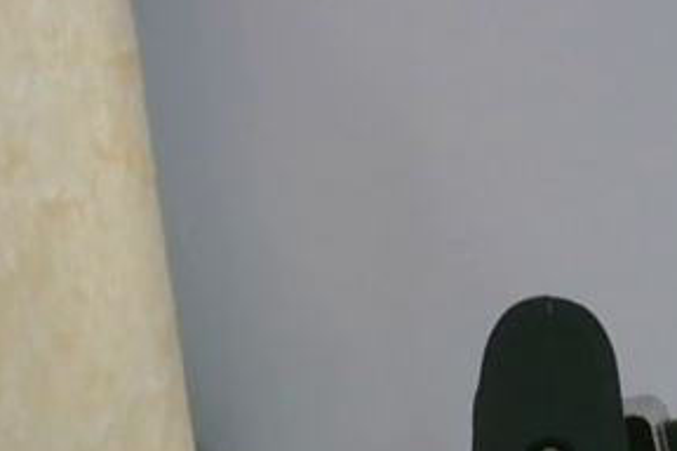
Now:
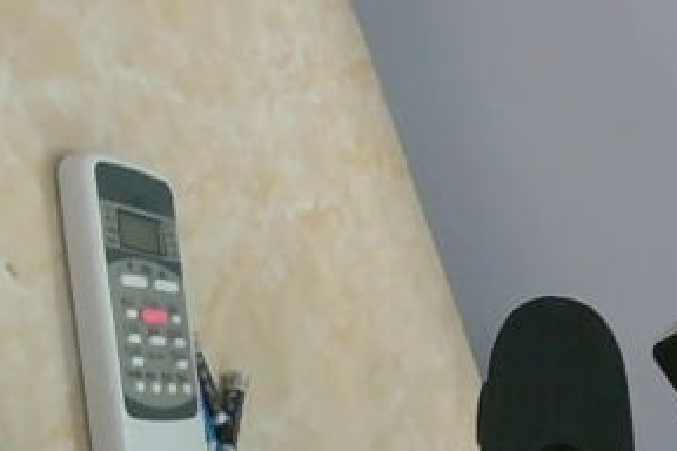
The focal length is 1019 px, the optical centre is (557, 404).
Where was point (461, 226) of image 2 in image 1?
[197, 249]
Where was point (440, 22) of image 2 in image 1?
[218, 37]
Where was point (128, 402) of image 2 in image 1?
out of view
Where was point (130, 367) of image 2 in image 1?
out of view
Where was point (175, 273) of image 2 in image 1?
out of view
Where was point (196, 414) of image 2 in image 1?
out of view
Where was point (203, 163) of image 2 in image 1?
out of view
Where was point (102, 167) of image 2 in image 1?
out of view
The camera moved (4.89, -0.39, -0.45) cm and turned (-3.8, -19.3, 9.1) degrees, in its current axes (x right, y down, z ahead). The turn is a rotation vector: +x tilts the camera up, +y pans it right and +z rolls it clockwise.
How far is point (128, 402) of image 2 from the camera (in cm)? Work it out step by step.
Same point in image 1: out of view, so can't triangulate
Depth ≈ 38.7 cm
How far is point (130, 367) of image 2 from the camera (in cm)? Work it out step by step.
Same point in image 1: out of view, so can't triangulate
Depth ≈ 39.0 cm
